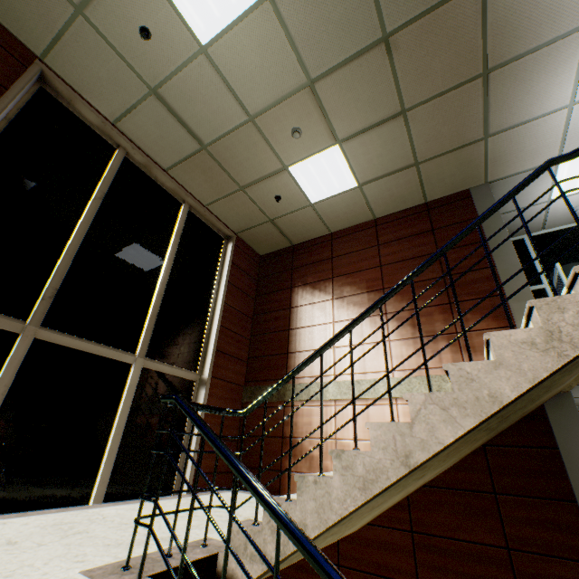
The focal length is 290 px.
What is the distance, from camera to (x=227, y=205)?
6.03m

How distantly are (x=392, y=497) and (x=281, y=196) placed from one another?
16.3 feet

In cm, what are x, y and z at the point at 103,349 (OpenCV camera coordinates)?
(-253, 82, 394)

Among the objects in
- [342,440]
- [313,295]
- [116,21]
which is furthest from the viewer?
[313,295]

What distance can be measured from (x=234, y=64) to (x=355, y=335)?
4457 millimetres

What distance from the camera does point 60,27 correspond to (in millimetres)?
3537

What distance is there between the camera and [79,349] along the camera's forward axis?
3.70m

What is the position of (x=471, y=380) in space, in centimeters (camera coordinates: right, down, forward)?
(112, 56, 178)

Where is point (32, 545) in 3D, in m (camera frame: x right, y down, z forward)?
(-1.80, 1.78, 2.02)

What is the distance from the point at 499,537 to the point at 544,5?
5887 millimetres

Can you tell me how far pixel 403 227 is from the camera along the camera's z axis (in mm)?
5691

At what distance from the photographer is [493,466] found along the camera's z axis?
139 inches

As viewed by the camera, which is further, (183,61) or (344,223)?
(344,223)

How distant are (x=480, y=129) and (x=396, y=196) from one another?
159 cm

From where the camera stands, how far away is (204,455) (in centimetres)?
480

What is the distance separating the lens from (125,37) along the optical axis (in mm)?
3592

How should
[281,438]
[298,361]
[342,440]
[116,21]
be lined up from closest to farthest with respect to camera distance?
[116,21], [342,440], [281,438], [298,361]

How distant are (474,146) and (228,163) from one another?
405 cm

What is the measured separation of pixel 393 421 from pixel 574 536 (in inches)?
117

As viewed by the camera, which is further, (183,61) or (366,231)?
(366,231)

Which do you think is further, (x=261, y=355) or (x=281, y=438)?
(x=261, y=355)

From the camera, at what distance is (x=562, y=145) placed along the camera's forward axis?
4.52m

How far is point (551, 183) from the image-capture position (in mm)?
5141
